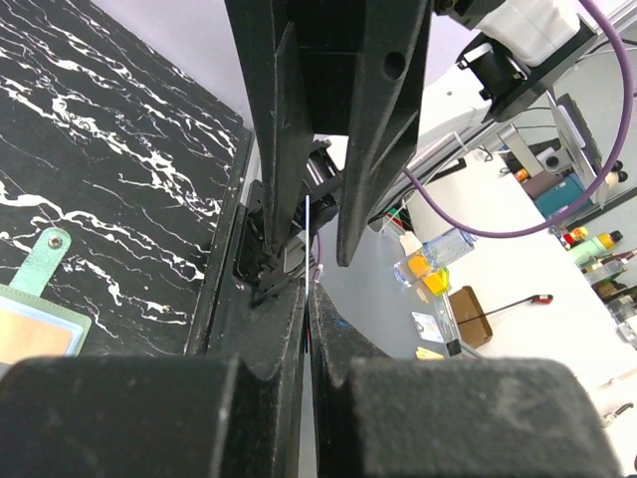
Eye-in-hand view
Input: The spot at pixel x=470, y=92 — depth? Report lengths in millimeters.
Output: 447 millimeters.
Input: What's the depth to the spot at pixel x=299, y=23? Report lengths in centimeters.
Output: 15.5 centimeters.
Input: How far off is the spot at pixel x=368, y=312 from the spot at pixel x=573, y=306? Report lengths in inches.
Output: 82.2 inches.
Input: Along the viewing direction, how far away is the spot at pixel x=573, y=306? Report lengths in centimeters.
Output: 217.2 centimeters.
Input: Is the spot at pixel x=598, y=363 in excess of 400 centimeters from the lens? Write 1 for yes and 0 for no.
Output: 0
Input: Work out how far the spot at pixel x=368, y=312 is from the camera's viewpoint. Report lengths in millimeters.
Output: 631 millimeters.
